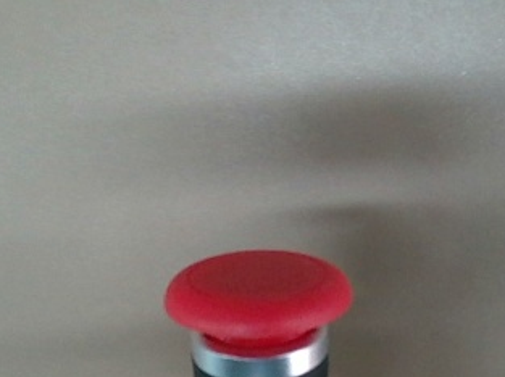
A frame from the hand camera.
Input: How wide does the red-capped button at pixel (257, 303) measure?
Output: 3.9 cm
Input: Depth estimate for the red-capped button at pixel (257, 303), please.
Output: 12.4 cm
